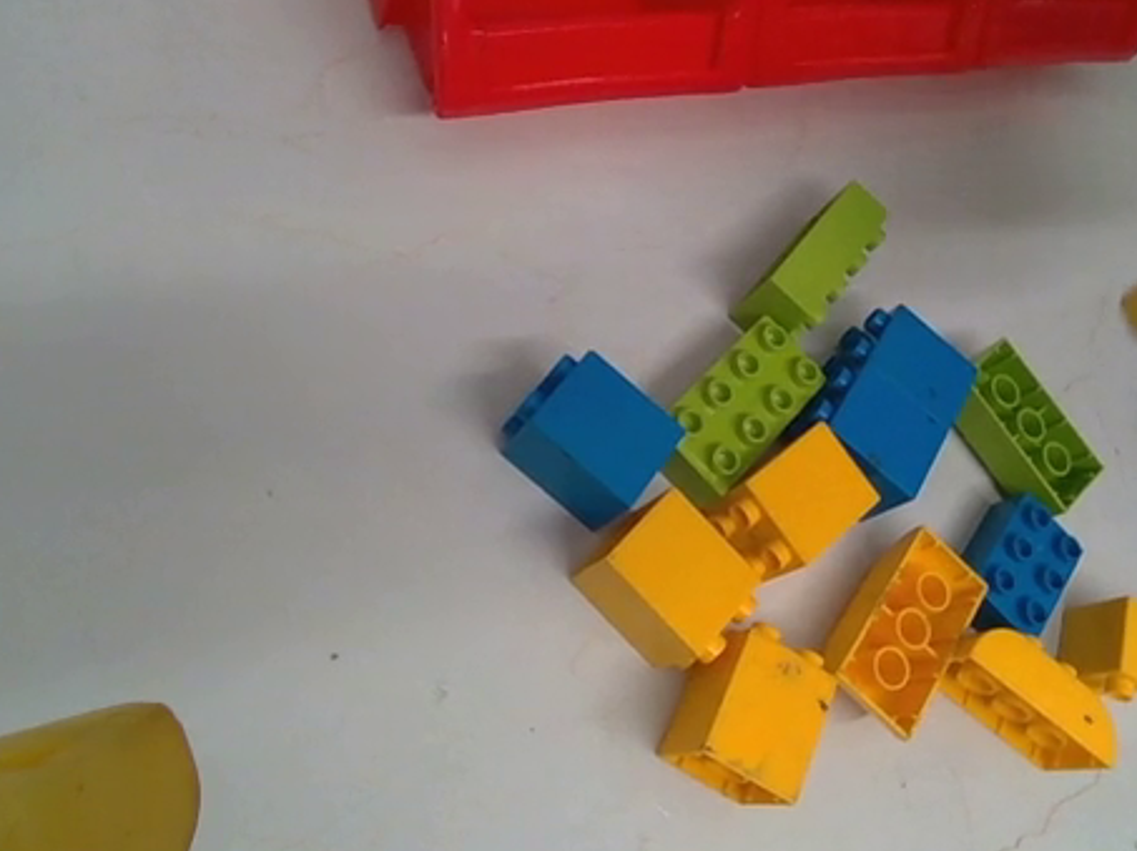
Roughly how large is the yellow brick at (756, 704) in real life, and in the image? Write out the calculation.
True size ≈ 5.0 cm
Endpoints: (720, 792), (782, 641)
Size in the image = √((782 - 720)² + (792 - 641)²) = 163 px
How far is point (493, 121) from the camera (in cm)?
34.6
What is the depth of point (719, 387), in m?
0.320
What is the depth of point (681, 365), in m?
0.342
